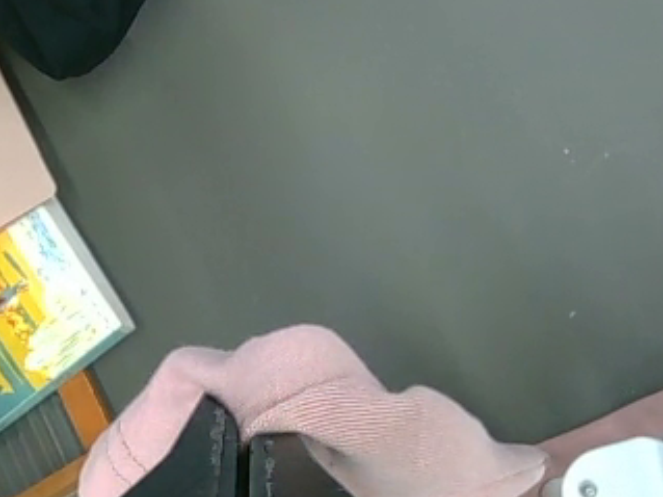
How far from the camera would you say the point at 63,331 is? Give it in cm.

45.1 cm

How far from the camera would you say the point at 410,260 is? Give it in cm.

48.1 cm

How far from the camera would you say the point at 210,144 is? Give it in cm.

51.4 cm

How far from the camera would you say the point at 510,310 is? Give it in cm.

46.8 cm

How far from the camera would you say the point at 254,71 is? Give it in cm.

51.9 cm

